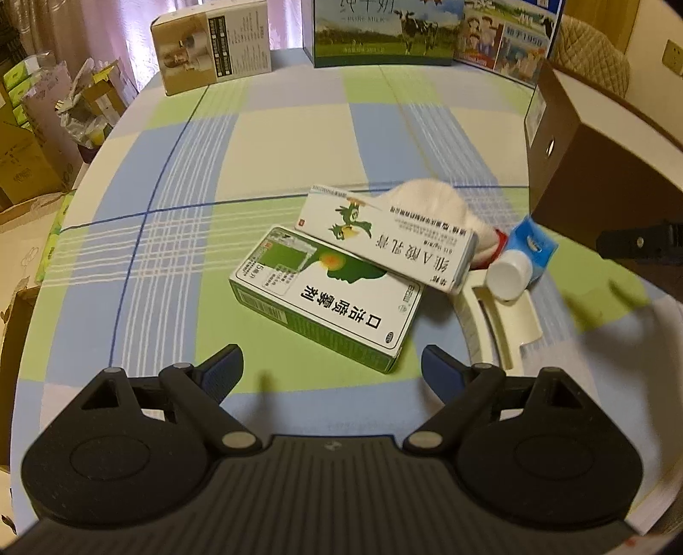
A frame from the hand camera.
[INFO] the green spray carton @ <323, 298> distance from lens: 0.19 metres.
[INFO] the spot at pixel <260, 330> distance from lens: 0.21 metres.
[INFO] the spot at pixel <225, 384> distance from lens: 0.12 metres.
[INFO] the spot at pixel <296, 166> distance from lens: 0.31 metres.
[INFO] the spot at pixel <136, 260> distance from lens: 0.24 metres.
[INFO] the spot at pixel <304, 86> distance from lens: 0.42 metres.
